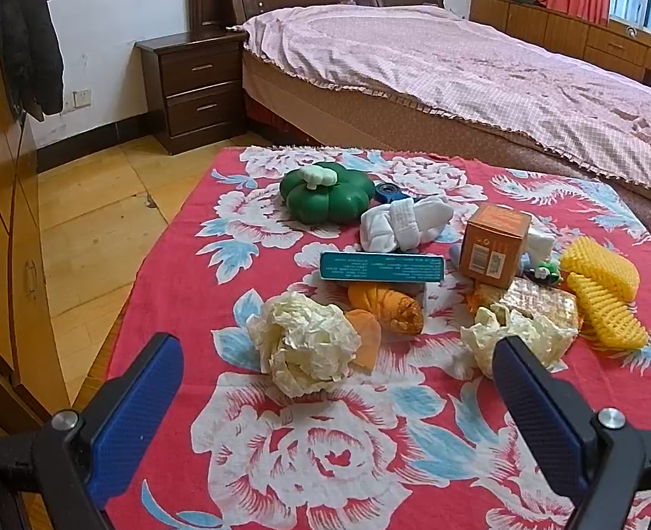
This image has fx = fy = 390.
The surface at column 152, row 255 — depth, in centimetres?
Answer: 33.0 centimetres
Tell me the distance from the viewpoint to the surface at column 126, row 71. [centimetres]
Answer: 157.5 centimetres
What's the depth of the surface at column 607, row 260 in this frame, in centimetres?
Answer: 29.7 centimetres
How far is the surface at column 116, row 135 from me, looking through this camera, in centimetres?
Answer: 172.6 centimetres
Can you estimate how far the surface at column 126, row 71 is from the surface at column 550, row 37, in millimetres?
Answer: 3067 millimetres
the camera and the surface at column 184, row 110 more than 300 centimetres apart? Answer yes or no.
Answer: no
